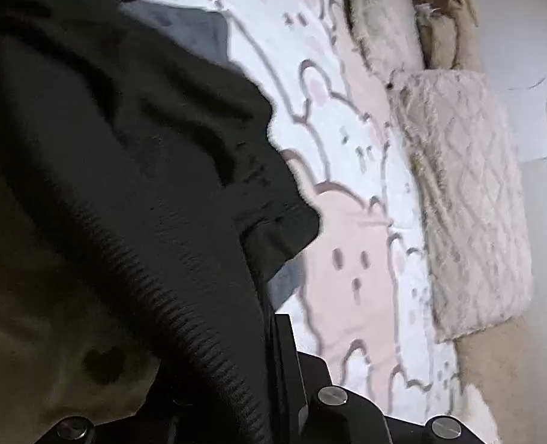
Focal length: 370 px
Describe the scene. A piece of black fabric, probably clothing, is bunched up over a white and pink patterned sheet. Cream-coloured quilted, cushion-like items lie along the right side. Dark parts of what looks like a gripper show along the bottom edge.
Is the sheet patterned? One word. Yes
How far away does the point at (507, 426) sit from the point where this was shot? 80.9cm
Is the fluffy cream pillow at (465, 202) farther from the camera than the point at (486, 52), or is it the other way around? the point at (486, 52)
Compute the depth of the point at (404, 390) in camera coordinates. 50.0cm
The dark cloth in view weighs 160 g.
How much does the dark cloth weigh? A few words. 160 g
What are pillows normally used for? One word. Sleeping
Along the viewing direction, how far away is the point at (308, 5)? 53.8cm
